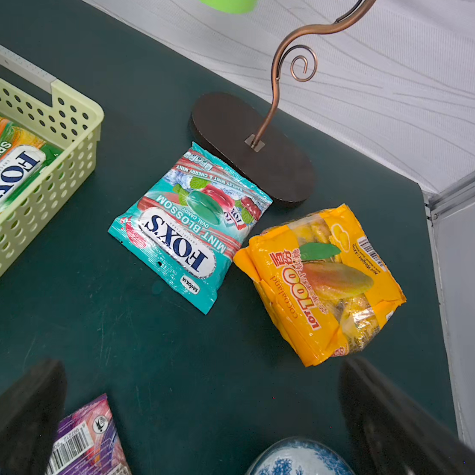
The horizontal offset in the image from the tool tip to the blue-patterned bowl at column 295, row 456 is 8 centimeters to the right.
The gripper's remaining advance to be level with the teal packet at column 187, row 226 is 24 centimeters.
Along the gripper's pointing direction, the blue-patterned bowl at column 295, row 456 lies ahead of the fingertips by 7 centimeters.
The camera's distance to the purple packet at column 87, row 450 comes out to 22 centimeters.
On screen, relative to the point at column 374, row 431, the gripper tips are higher.
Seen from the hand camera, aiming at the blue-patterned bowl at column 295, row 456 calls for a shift down.
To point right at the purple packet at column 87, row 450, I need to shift 9 centimeters to the left and 17 centimeters down.
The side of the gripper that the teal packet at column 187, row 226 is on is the left.
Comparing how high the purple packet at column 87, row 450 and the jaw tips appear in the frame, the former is lower.
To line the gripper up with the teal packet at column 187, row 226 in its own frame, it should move 2 centimeters to the left and 8 centimeters down.
